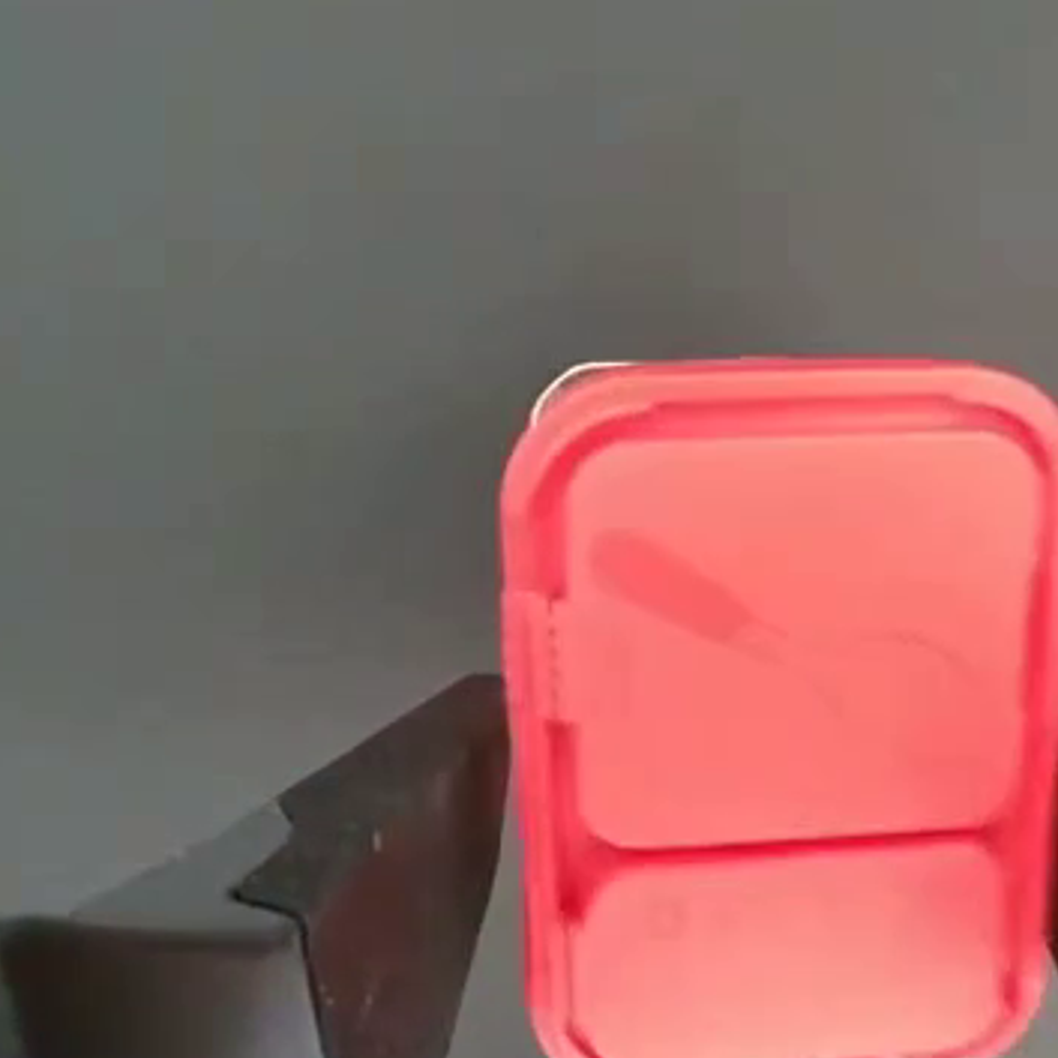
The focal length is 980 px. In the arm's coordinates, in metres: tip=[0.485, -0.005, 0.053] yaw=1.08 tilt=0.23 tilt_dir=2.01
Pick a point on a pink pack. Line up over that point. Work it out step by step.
Pink pack: at (780, 690)
Going straight down, the gripper lands at: (745, 708)
Offset right in the image ≈ -0.004 m
Offset up in the image ≈ 0.012 m
Image right, in the arm's axes = (cos(yaw), sin(yaw)) = (cos(1.08), sin(1.08)) = (0.471, 0.882)
Image up, in the arm's axes = (-sin(yaw), cos(yaw)) = (-0.882, 0.471)
Move = offset right × image right + offset up × image up = -0.004 × (0.471, 0.882) + 0.012 × (-0.882, 0.471) = (-0.012, 0.002) m
Target = tip + move = (0.485, -0.005) + (-0.012, 0.002) = (0.473, -0.003) m
Distance to move = √((-0.012)² + 0.002²) = 0.012 m
Lined up before the move (within 0.02 m)? 0.012 < 0.02, so yes
